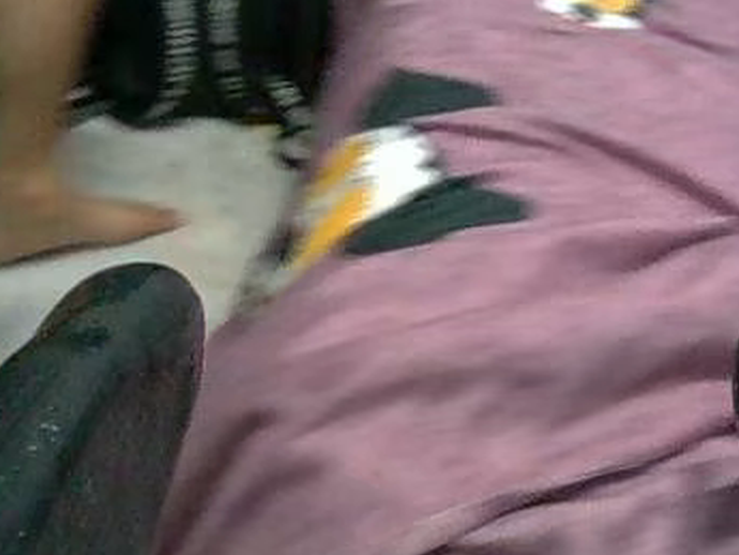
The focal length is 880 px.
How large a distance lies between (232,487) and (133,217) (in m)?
0.772

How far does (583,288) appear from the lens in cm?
36.7

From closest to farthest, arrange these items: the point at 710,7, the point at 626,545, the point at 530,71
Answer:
1. the point at 626,545
2. the point at 530,71
3. the point at 710,7

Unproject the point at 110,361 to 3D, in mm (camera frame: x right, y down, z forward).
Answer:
(-22, 7, 76)

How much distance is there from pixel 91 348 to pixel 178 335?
0.064ft

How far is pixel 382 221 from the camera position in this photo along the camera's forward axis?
460mm

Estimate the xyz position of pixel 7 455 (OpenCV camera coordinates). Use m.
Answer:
(-0.026, 0.013, 0.064)

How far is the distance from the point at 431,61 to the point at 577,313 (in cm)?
33.1

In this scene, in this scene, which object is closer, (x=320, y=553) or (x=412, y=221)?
(x=320, y=553)

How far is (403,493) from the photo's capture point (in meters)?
0.311

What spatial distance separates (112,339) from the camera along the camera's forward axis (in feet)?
0.260

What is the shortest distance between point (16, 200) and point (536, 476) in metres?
0.812

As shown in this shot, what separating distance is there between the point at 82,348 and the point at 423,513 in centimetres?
24.7

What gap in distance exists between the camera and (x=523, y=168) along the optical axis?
0.493 m

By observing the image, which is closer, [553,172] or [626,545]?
[626,545]

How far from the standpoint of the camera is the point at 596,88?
62.3 cm

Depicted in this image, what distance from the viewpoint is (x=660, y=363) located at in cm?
33.6

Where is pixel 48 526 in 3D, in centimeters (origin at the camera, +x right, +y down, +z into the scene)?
(-2.3, 1.8, 6.3)

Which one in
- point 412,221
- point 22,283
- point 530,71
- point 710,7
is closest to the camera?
point 412,221

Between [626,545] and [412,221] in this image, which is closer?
[626,545]

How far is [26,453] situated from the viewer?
64 mm

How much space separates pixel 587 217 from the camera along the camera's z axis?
0.455m
